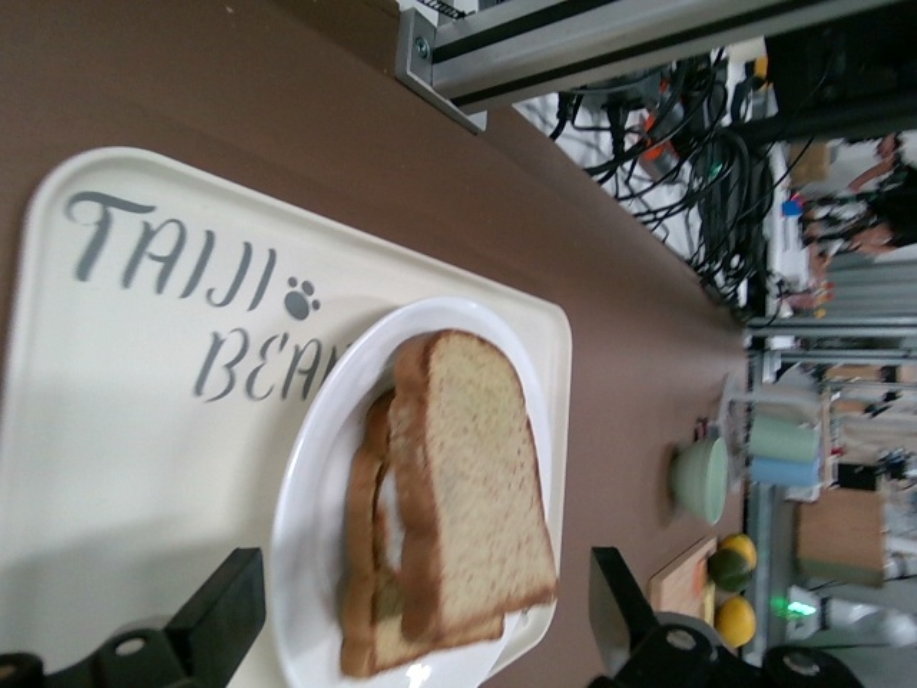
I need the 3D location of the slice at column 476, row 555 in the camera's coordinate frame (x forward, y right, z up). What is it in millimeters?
(244, 6, -90)

